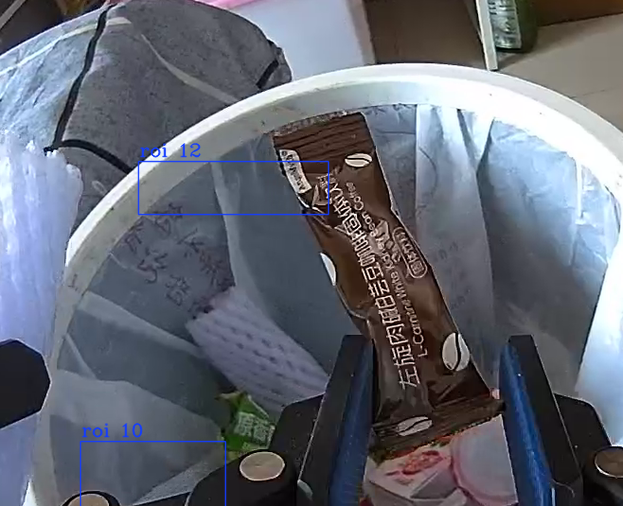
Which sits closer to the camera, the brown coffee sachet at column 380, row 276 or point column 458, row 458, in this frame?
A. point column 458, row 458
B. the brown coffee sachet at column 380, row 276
B
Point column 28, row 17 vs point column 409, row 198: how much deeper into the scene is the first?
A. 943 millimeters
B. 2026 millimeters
A
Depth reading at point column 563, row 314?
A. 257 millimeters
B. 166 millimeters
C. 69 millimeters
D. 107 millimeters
A
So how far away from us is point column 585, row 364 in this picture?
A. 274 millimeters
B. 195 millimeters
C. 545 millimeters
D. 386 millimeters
B
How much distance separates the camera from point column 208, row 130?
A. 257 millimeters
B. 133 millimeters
A
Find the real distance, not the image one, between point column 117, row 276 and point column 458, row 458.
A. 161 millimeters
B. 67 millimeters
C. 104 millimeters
A
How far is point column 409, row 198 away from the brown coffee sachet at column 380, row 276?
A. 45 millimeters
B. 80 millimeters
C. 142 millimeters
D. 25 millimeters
C
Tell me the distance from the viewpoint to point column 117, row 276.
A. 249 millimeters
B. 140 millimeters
A
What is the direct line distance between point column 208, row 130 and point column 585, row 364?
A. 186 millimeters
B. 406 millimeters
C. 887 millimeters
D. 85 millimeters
A
